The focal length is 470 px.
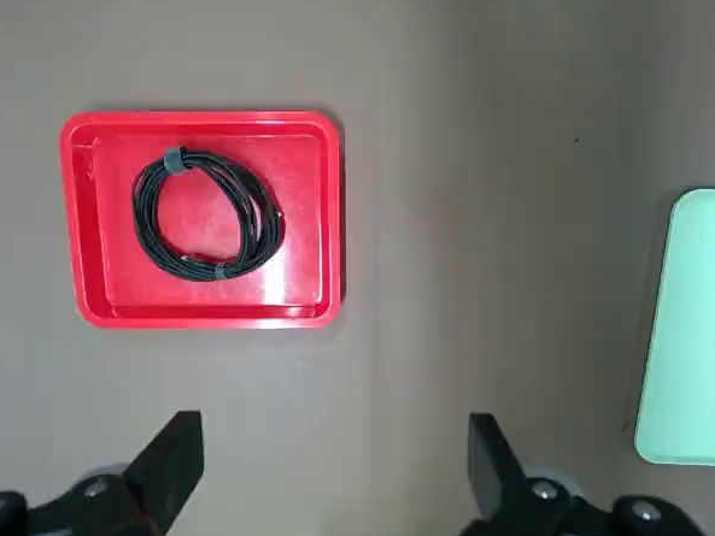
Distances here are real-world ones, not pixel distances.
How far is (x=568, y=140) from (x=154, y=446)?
59.4 centimetres

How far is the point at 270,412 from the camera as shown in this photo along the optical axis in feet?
2.104

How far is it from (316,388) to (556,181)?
0.414 meters

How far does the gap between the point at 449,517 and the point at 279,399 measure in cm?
30.1

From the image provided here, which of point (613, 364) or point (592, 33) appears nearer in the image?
point (592, 33)

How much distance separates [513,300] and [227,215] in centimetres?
38.7

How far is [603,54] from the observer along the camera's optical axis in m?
0.561

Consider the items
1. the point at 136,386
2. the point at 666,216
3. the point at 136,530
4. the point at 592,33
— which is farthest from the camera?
the point at 136,386

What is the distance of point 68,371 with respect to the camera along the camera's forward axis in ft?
2.078

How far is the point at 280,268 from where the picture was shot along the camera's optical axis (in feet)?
2.000

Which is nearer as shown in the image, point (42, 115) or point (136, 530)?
point (136, 530)

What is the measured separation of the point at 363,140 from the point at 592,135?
286 millimetres

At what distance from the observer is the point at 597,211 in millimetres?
592

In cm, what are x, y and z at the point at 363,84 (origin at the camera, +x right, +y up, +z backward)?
(0.7, 22.3, -56.9)

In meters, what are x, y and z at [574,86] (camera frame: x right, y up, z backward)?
(0.266, 0.224, -0.567)

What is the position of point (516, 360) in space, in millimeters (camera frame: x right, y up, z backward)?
(214, -125, -626)

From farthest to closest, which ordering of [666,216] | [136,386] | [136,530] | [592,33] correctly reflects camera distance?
[136,386]
[666,216]
[592,33]
[136,530]

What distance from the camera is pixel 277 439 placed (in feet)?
2.126

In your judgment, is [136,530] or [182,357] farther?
[182,357]

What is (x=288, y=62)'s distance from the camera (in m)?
0.565

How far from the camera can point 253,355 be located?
2.061 ft

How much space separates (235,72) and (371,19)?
176 mm

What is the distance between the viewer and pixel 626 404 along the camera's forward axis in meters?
0.635
